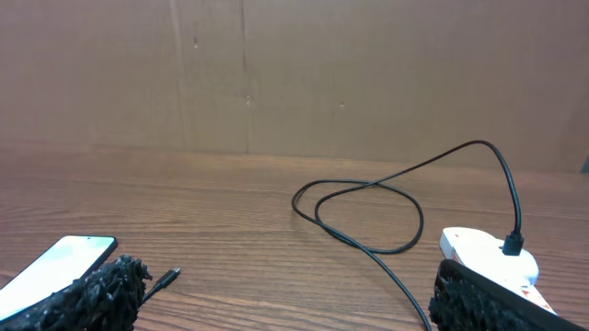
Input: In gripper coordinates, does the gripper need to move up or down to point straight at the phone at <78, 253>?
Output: down
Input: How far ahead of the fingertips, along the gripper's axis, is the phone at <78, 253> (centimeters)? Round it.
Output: about 21 cm
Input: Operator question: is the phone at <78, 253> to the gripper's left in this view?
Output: yes
